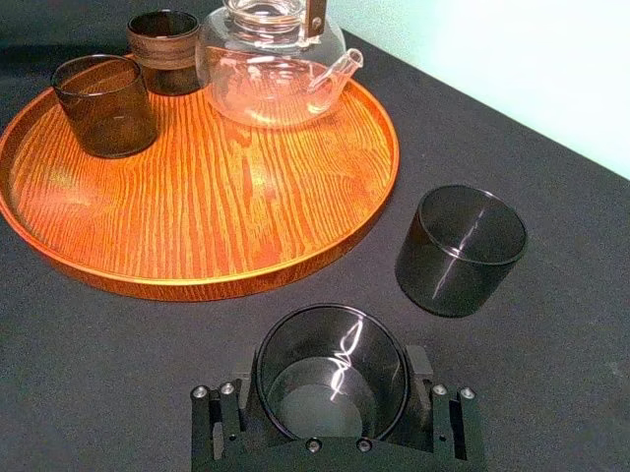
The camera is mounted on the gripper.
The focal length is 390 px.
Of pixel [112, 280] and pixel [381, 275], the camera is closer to pixel [112, 280].
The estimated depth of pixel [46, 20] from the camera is 503 millimetres.
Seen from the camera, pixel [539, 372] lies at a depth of 228 millimetres.
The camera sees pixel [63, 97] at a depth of 283 millimetres.
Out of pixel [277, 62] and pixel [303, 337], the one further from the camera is pixel [277, 62].
